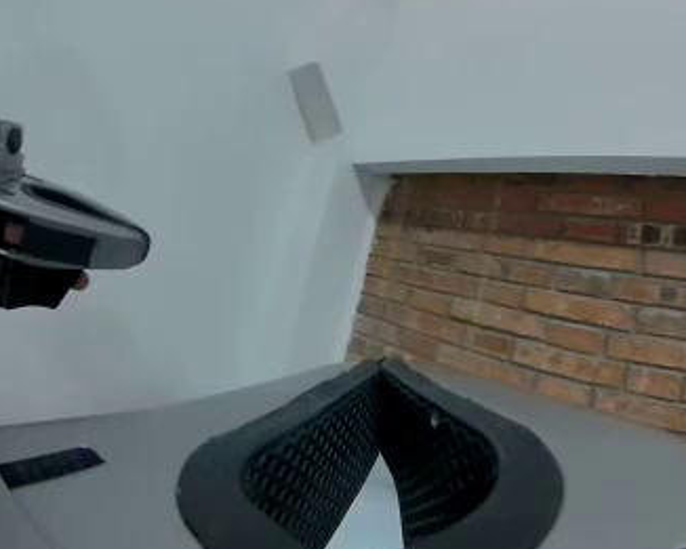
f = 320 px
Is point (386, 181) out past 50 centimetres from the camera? yep
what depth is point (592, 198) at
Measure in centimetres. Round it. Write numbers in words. fifty-seven centimetres
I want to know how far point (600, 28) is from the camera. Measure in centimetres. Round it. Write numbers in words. forty-three centimetres
